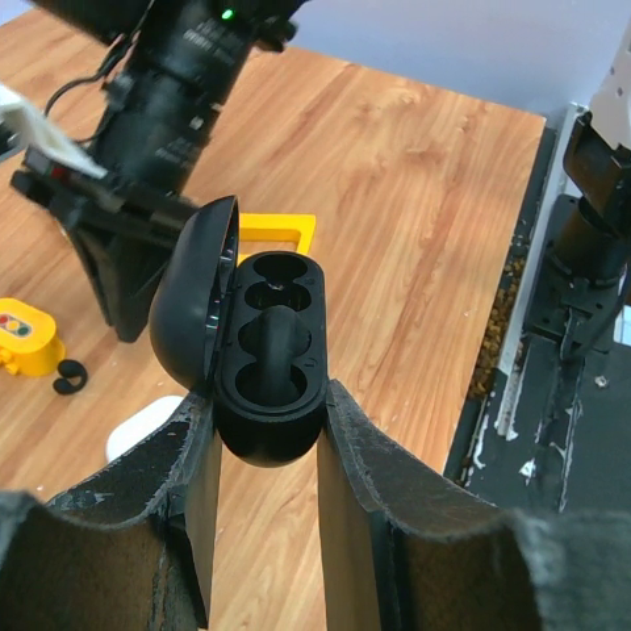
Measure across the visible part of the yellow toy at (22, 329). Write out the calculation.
Real size: about 4.7 cm
Edges: (4, 367), (33, 308)
Apparent size = sqrt((33 - 4)^2 + (367 - 308)^2) = 66 px
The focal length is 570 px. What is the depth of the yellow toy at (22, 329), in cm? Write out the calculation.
Depth = focal length * real size / apparent size = 570 * 4.7 / 66 = 40.6 cm
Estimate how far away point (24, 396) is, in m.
0.408
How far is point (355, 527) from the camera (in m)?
0.077
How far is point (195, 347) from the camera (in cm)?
10.7
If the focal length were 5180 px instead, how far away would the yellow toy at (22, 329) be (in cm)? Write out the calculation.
Depth = focal length * real size / apparent size = 5180 * 4.7 / 66 = 368.9 cm
